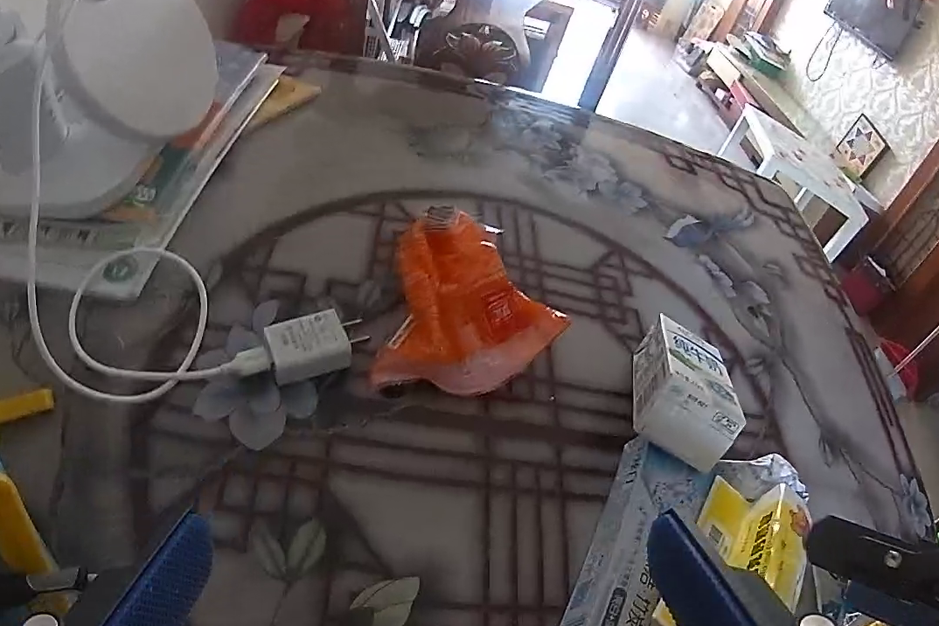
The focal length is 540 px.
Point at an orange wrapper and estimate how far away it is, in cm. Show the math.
Pixel: (473, 331)
Endpoints: (373, 385), (503, 264)
Apparent span = sqrt((503 - 373)**2 + (385 - 264)**2) = 178 px
Physical span ~ 10.0 cm
Distance = focal length * physical span / apparent span = 540 * 10.0 / 178 = 30.3 cm
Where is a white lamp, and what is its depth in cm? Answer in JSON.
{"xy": [133, 71], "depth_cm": 27.0}
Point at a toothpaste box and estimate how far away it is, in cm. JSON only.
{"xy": [608, 611], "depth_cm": 21.3}
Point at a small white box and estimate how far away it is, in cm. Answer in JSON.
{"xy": [686, 410], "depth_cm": 25.0}
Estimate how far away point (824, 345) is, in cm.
43.5
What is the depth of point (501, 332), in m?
0.301
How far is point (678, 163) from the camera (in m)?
0.566
